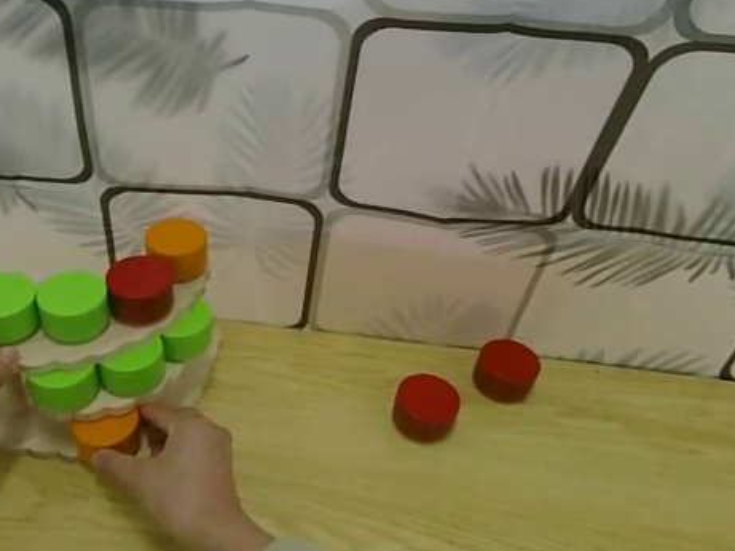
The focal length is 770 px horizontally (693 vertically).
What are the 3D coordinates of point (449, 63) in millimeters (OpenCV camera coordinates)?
(56, -161, 522)

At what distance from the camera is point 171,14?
1.598ft

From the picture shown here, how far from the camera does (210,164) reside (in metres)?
0.600

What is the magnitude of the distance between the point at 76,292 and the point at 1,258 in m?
0.176

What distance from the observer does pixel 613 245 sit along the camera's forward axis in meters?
0.673

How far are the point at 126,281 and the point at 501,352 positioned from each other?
1.137 ft

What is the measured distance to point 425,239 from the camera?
66.5 centimetres

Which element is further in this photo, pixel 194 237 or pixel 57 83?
pixel 194 237

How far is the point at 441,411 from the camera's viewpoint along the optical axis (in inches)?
27.29

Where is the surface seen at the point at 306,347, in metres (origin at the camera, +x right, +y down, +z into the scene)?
(-0.059, 0.076, 0.751)

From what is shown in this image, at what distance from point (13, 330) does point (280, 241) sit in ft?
0.782

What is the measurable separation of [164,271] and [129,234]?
0.085m

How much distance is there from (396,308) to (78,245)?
30.2 centimetres

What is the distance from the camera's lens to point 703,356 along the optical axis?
792 mm

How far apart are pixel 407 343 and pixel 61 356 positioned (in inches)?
13.50

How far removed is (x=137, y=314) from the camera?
1.946 feet

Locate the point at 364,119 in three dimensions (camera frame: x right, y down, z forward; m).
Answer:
(-0.001, -0.128, 0.564)

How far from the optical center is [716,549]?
670 millimetres

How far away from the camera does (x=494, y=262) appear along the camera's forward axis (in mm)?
686
